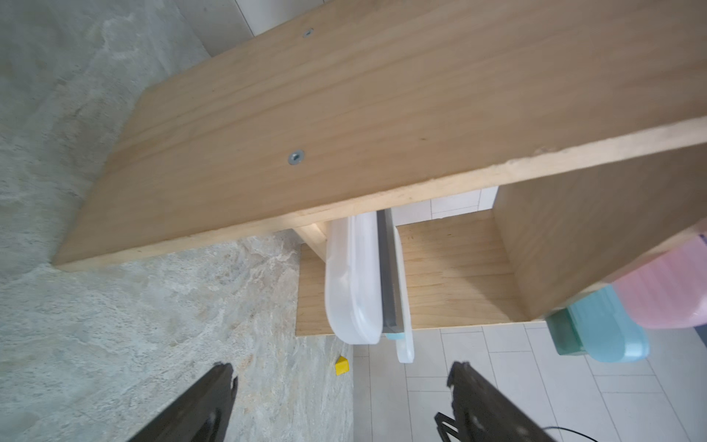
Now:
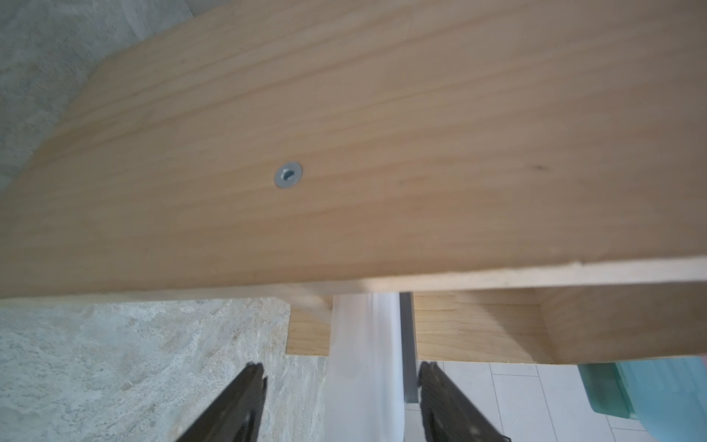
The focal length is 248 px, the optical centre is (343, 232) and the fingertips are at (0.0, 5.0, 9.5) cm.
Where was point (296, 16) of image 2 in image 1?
[293, 57]
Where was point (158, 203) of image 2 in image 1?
[215, 183]
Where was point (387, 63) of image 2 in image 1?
[352, 88]
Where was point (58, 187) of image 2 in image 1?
[135, 183]
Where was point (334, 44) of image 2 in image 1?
[320, 77]
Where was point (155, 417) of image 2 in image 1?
[195, 372]
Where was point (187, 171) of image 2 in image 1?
[230, 163]
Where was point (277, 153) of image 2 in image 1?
[288, 145]
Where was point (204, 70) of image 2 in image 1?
[231, 97]
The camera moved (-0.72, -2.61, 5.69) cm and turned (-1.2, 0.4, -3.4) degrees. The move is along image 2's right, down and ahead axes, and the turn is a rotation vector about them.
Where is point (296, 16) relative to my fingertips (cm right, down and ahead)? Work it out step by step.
Same point in image 1: (293, 57)
Lens distortion: small, but non-square pixels can throw off triangulation
Estimated depth ≈ 13.0 cm
Right of the camera ≈ -2.4 cm
Down from the camera ≈ -10.6 cm
From the fingertips = (right, down, depth) - fingertips = (-2.4, -10.6, 13.0) - (0.0, 5.0, 9.5) = (-2.4, -15.6, 3.5) cm
Between the fingers? no
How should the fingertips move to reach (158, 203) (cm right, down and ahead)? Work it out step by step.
Same point in image 1: (215, 183)
Lens distortion: small
Corrected for the turn = (215, 183) rotated by (1.2, -0.4, 3.4) degrees = (216, 170)
Parallax in x = 216 - 158 = 58 px
Pixels from centre = 216 - 343 = -127 px
Depth = (focal length * move right - pixels from centre * move ahead) / parallax = (248 * (-0.72) - (-127) * 5.69) / 58 = (-178.56 - (-722.63)) / 58 = 544.07 / 58 = 9.4 cm
Right of the camera = (x - centre x) * depth / focal length = (158 - 343) * 9.4 / 248 = -7.0 cm
Down from the camera = (y - centre y) * depth / focal length = (203 - 232) * 9.4 / 248 = -1.1 cm
From the fingertips = (right, down, depth) - fingertips = (-7.0, -1.1, 9.4) - (0.0, 5.0, 9.5) = (-7.0, -6.1, -0.1) cm
Between the fingers? no
